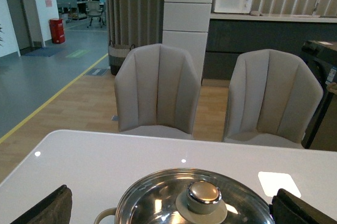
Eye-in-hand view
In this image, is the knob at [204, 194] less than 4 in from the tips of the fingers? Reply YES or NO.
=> NO
